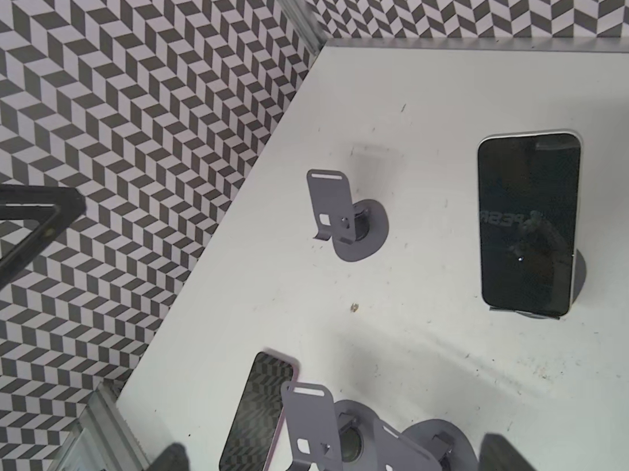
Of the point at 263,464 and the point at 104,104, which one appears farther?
the point at 104,104

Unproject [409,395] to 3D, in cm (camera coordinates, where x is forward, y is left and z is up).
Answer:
(39.3, -9.6, -15.3)

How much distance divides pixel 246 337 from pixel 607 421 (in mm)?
394

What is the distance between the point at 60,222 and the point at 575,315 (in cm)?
41.8

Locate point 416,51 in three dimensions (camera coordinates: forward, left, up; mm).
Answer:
(599, -156, 262)

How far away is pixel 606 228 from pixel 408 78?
0.327 m

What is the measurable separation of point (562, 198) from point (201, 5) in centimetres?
59.0

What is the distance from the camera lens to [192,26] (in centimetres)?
62.2

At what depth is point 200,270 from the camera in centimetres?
64.0

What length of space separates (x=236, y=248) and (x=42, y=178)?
28.3cm

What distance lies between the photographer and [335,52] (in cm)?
70.2

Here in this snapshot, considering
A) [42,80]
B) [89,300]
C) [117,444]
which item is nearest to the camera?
[42,80]

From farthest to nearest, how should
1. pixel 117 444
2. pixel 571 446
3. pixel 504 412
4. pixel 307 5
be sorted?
1. pixel 307 5
2. pixel 117 444
3. pixel 504 412
4. pixel 571 446

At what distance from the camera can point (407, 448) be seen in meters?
0.284

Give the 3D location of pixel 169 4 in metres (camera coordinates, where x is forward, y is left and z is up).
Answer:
(0.588, 0.222, 0.329)

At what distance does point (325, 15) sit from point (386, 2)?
142mm

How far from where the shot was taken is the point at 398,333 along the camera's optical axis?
0.426m

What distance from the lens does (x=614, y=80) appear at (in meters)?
0.432

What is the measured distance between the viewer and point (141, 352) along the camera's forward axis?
70.8 cm

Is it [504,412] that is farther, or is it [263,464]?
[263,464]

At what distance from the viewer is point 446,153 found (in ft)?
1.623

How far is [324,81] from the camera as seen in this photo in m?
0.684

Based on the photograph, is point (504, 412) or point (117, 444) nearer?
point (504, 412)
